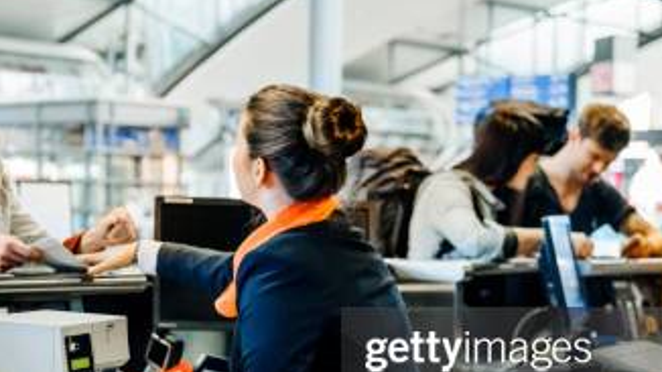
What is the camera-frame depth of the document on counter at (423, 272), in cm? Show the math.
Edges: (385, 263), (472, 266)
True size across the view ~ 24.5 cm
Size in the image = sqrt((472 - 385)**2 + (266 - 263)**2) = 87 px
Focal length ~ 1160 px
Distance = focal length * true size / size in the image = 1160 * 24.5 / 87 = 326.7 cm
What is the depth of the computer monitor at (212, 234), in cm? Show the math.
Edges: (212, 197), (212, 326)
True size across the view ~ 32.5 cm
Size in the image = 326 - 197 = 129 px
Distance = focal length * true size / size in the image = 1160 * 32.5 / 129 = 292.2 cm
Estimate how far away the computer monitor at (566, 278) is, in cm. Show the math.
Edges: (550, 216), (573, 327)
True size across the view ~ 33.3 cm
Size in the image = sqrt((573 - 550)**2 + (327 - 216)**2) = 113 px
Distance = focal length * true size / size in the image = 1160 * 33.3 / 113 = 341.8 cm
